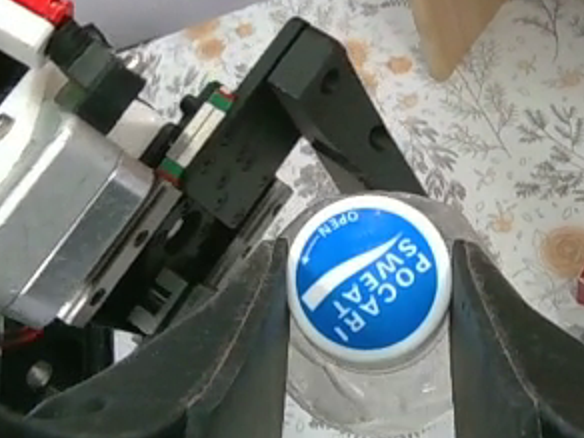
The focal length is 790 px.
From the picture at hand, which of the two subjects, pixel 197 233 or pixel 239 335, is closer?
pixel 239 335

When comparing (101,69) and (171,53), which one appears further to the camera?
(171,53)

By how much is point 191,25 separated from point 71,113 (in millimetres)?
710

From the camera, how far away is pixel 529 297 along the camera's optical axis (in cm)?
51.4

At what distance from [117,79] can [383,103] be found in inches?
19.56

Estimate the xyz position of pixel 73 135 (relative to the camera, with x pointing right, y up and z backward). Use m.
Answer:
(-0.044, 0.017, -0.164)

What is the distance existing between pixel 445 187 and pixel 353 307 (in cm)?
47.4

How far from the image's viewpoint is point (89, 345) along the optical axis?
1.982ft

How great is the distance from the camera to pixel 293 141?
247 mm

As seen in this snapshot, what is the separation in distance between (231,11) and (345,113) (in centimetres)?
64.3

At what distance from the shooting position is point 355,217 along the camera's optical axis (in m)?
0.129

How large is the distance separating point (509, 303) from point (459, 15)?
0.549 metres

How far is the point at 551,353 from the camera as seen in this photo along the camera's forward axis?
0.087 metres

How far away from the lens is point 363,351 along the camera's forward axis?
0.120 meters

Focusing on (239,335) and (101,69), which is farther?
(101,69)

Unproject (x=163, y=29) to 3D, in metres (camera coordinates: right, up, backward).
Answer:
(-0.137, 0.204, -0.848)

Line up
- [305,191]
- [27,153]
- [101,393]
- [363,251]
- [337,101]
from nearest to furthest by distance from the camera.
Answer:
[101,393] → [363,251] → [27,153] → [337,101] → [305,191]

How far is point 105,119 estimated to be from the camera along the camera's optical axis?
0.573 feet

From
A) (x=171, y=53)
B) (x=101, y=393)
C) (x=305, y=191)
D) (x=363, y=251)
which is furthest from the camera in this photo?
(x=171, y=53)

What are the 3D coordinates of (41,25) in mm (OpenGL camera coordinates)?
(-52, 40, -167)

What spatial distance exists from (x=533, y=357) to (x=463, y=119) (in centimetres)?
54.8

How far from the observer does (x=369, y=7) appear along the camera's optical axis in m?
0.722

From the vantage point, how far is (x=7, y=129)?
0.180 m
